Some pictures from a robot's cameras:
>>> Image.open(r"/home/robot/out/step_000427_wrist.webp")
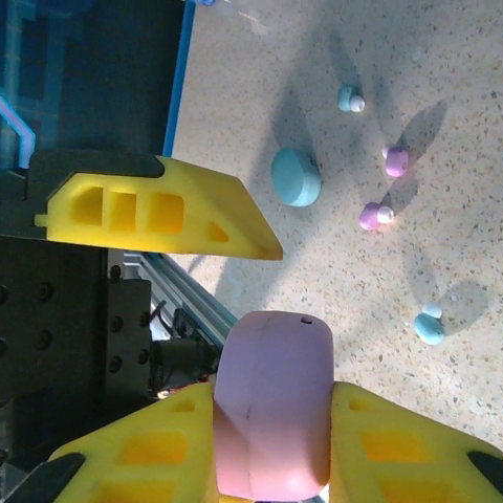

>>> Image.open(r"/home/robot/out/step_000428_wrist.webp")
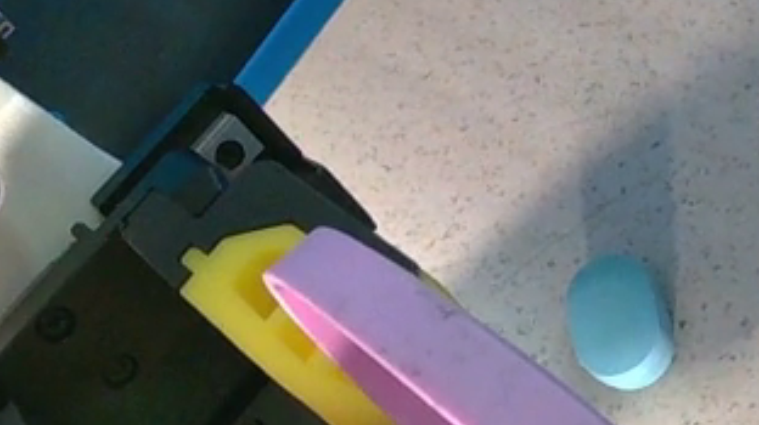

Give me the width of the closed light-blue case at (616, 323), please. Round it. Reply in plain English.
4cm or so.
